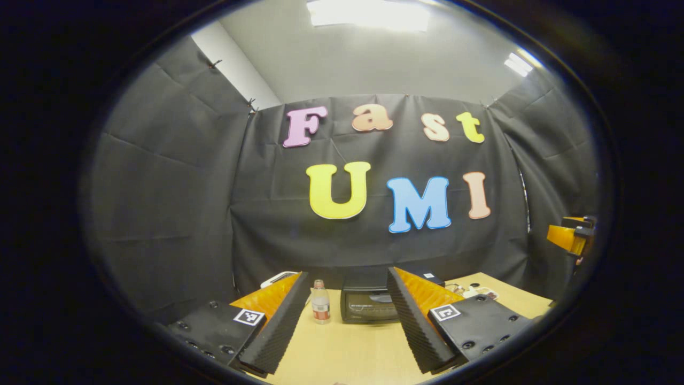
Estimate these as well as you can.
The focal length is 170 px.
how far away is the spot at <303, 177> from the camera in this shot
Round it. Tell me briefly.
Looks like 96 cm.
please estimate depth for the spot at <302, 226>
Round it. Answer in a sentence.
I'd say 89 cm.
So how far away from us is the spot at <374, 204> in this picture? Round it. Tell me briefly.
Roughly 87 cm.
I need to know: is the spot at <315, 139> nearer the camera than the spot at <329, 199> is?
no
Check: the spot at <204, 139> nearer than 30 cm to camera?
no
